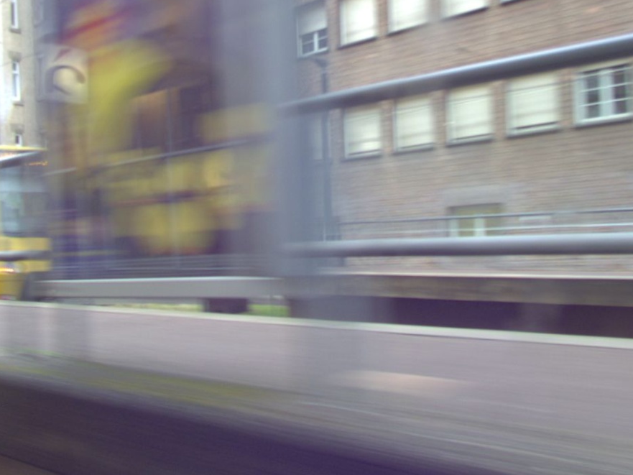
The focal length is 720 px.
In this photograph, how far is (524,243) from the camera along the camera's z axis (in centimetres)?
170

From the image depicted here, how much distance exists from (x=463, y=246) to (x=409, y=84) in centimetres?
46

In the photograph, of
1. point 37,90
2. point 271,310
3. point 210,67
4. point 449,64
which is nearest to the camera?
point 449,64

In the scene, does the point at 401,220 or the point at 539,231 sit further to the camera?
the point at 401,220

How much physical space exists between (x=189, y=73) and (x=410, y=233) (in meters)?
0.91

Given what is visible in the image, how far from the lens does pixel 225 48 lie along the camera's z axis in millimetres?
2066

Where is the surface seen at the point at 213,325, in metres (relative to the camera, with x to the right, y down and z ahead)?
(-1.96, 1.63, 13.52)

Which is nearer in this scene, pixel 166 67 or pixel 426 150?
pixel 426 150

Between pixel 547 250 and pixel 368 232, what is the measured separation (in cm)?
52

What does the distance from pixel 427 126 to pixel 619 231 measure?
54cm

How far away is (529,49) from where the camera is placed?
1.72 meters

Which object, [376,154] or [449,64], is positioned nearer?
[449,64]

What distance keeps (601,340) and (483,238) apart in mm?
2009

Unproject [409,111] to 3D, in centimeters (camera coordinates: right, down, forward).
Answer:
(24, -33, 194)

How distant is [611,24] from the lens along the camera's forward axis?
5.20ft

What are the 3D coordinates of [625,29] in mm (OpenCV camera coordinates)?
(668, -438, 1620)

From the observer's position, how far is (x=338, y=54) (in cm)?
227

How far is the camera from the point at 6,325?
4.73m

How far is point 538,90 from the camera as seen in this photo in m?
1.78

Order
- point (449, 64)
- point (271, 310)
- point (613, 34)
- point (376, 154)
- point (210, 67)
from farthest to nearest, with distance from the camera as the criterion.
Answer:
point (271, 310), point (210, 67), point (376, 154), point (449, 64), point (613, 34)

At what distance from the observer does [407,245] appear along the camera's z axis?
77.4 inches

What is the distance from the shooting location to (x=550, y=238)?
68.2 inches

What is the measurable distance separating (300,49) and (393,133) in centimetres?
47
